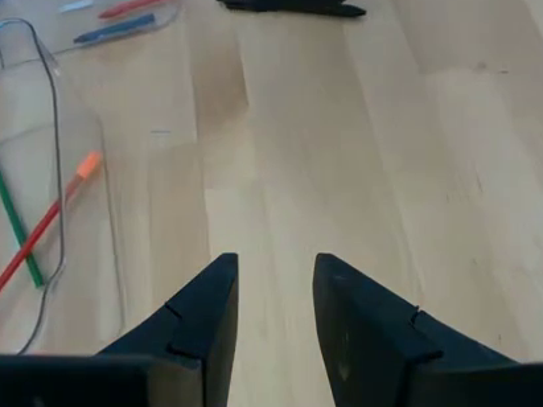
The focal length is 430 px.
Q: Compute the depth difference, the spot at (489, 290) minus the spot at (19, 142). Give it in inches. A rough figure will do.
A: -5
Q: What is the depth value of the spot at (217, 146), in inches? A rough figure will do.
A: 14
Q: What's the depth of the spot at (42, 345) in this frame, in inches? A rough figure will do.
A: 12
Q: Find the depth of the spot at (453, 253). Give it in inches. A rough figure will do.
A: 12
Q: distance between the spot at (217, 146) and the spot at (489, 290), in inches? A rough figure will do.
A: 9
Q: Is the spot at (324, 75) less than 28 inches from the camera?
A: yes
